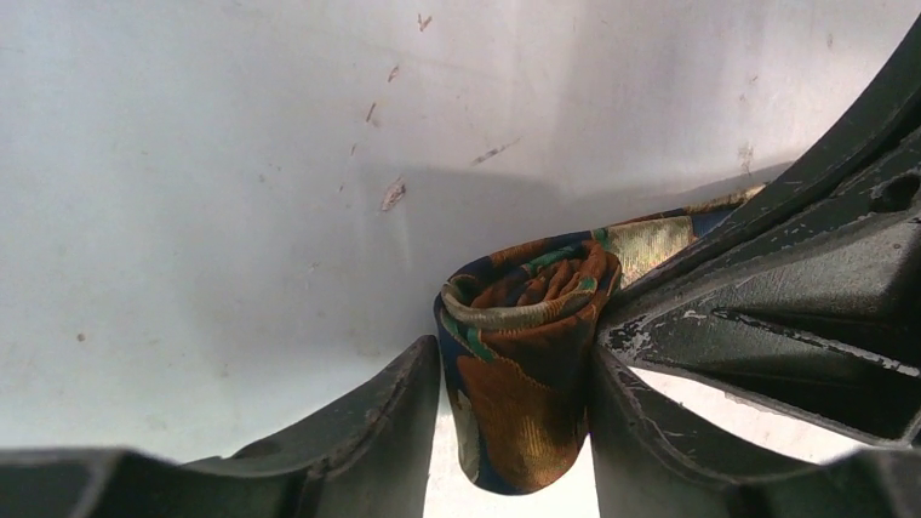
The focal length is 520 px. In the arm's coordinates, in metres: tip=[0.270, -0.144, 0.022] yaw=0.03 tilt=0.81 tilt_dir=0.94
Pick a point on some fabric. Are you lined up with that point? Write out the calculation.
Fabric: at (501, 381)
Where the gripper would land if it went straight down: (509, 354)
Error right in the image ≈ -0.017 m
Error up in the image ≈ 0.006 m (measured parallel to the ground, though from here the point appears below the landing spot)
Image right, in the arm's axes = (cos(yaw), sin(yaw)) = (cos(0.03), sin(0.03)) = (1.000, 0.030)
Image up, in the arm's axes = (-sin(yaw), cos(yaw)) = (-0.030, 1.000)
Move = error right * image right + error up * image up = -0.017 * (1.000, 0.030) + 0.006 * (-0.030, 1.000) = (-0.017, 0.005) m
Target = tip + move = (0.270, -0.144) + (-0.017, 0.005) = (0.253, -0.139) m
Distance to move = sqrt((-0.017)^2 + 0.005^2) = 0.018 m
Lined up (within 0.02 m)? 0.018 < 0.02, so yes
